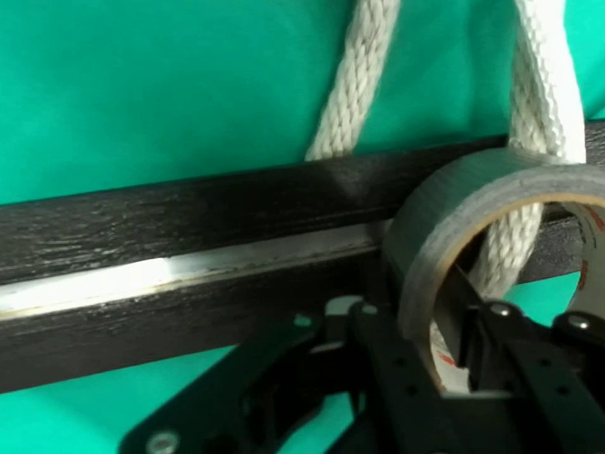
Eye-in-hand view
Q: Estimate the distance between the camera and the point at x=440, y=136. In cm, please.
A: 21.2 cm
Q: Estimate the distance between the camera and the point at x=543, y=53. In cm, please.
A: 16.5 cm
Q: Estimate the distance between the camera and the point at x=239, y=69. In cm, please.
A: 19.1 cm
